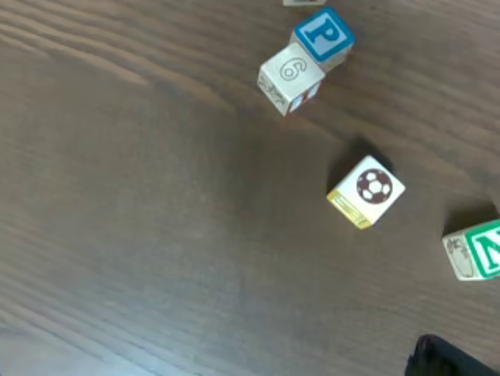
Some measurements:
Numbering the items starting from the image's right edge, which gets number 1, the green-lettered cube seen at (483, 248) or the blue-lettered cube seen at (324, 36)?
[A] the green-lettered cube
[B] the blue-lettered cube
[A] the green-lettered cube
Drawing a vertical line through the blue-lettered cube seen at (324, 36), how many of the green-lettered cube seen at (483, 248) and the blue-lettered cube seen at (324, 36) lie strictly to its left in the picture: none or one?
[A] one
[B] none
[B] none
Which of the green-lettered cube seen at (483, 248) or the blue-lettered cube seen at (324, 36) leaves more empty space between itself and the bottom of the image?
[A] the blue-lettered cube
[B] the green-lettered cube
[A] the blue-lettered cube
